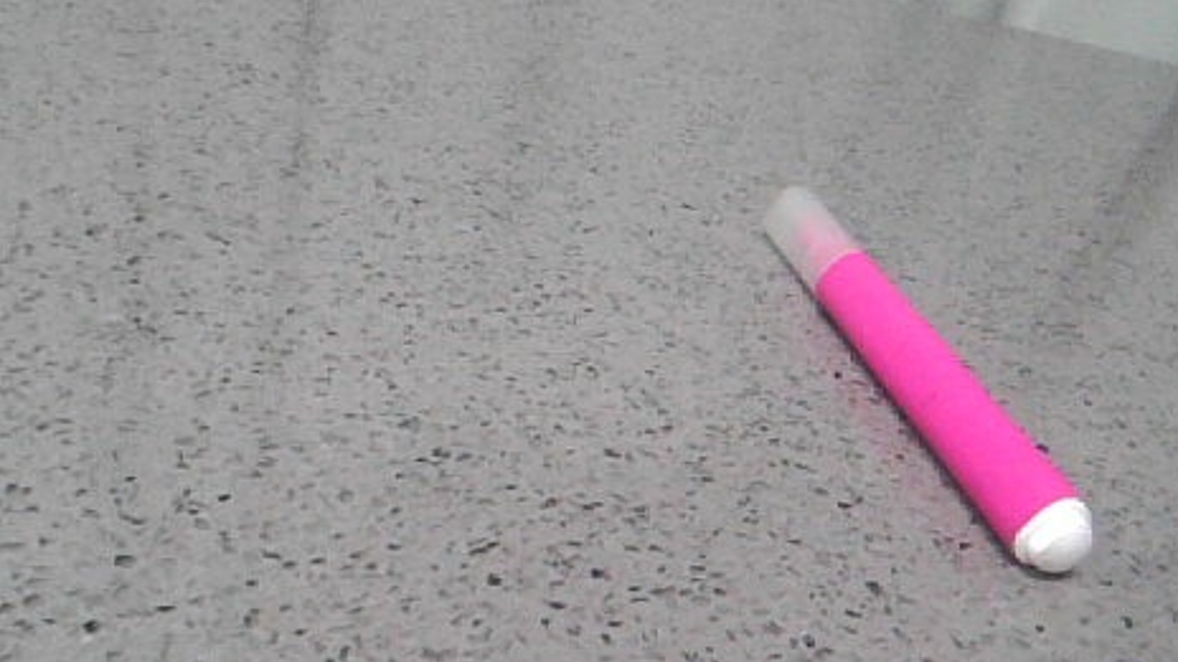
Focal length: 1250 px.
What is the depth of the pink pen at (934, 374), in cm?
25.6
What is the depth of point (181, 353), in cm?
23.0
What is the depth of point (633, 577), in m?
0.206
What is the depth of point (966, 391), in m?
0.254
